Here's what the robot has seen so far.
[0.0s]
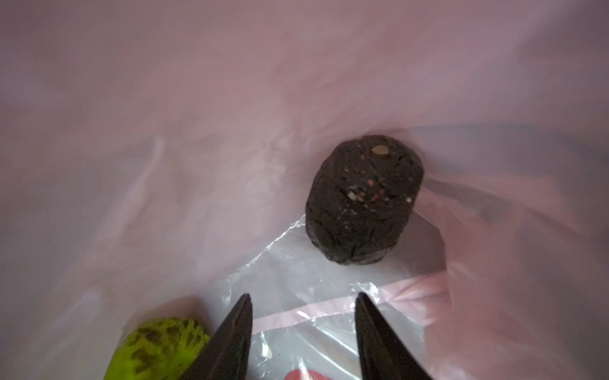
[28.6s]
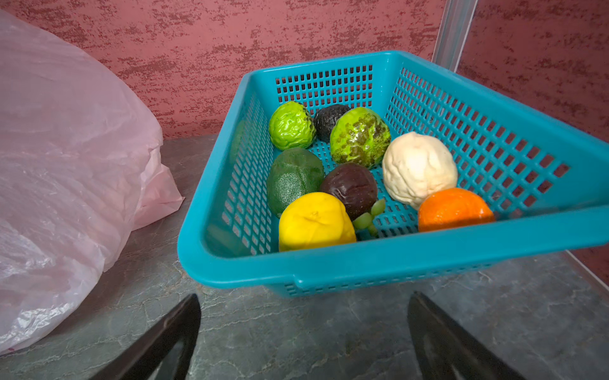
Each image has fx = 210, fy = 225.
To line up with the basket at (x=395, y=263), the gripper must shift right.
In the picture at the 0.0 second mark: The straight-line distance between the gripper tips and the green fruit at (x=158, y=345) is 5 in.
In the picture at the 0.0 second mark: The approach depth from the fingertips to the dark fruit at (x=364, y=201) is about 1 in.
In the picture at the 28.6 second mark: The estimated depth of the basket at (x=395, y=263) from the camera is 4 in.
